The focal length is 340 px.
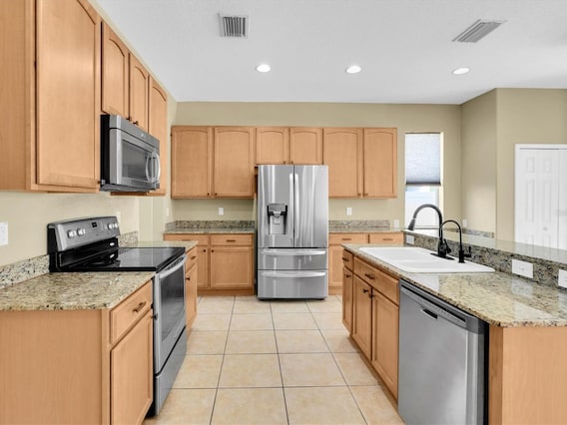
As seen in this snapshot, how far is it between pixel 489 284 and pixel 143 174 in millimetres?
2256

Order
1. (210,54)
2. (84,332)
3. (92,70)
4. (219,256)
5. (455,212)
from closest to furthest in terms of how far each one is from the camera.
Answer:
(84,332) → (92,70) → (210,54) → (219,256) → (455,212)

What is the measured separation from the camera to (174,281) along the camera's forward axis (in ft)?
7.72

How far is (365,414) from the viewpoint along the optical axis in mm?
2067

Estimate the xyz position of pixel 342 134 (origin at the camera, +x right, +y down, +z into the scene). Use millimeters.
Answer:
(837, -1112, 4799)

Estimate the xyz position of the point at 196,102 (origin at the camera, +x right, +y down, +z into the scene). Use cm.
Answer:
(-131, -165, 497)

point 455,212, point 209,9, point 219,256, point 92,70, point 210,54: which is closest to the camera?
point 92,70

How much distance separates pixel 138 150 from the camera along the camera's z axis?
7.56 feet

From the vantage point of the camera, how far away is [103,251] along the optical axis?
95.1 inches

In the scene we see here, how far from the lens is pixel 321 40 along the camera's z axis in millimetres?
3120

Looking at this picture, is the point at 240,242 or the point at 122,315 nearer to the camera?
the point at 122,315

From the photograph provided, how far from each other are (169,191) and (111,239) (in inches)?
81.9

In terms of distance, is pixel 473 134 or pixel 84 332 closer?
pixel 84 332

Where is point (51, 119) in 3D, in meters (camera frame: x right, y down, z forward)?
(-1.04, -0.42, 1.47)

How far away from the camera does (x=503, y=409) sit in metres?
1.23

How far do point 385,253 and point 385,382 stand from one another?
0.96 meters

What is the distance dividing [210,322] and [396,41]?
333 cm

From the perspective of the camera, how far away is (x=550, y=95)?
4.65 metres

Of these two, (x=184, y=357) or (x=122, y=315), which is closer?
(x=122, y=315)

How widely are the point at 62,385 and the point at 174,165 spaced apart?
143 inches

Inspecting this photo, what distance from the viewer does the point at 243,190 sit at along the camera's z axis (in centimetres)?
472

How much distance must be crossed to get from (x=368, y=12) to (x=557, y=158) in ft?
12.1

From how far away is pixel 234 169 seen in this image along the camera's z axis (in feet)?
15.4
